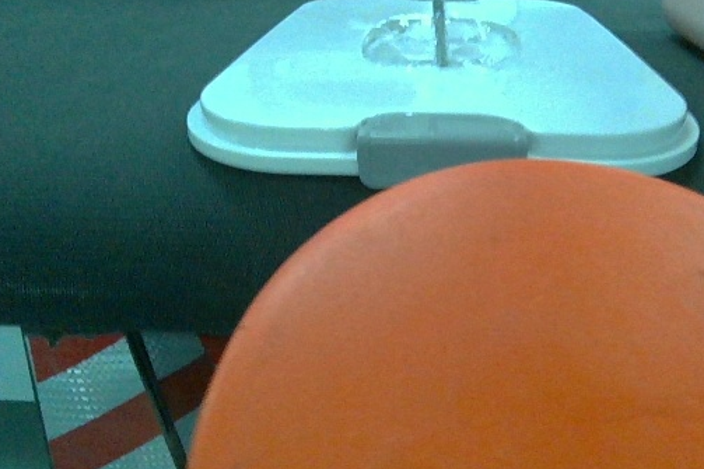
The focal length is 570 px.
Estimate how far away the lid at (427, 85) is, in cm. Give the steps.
True span ≈ 23.2 cm
Edge pixels: (209, 85), (668, 85)
Apparent span = 668 − 209 = 459 px
Distance = focal length × true span ÷ apparent span = 570 × 23.2 ÷ 459 = 28.8 cm
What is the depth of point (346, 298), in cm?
6.5
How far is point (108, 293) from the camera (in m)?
0.230
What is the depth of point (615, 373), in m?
0.058
